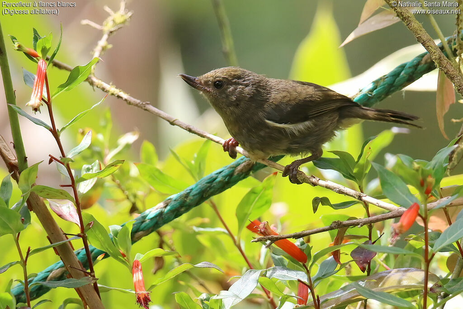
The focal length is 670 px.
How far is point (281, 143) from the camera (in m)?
0.40
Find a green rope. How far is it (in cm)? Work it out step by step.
Pixel: (232, 174)
Endpoints: (18, 297), (452, 47)
Size in the image = sqrt((452 - 18)^2 + (297 - 47)^2) = 501 px
True size: about 22.8 cm
Depth = focal length * true size / size in the image = 670 * 22.8 / 501 = 30.5 cm
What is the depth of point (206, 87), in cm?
43.6
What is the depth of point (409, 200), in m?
0.23
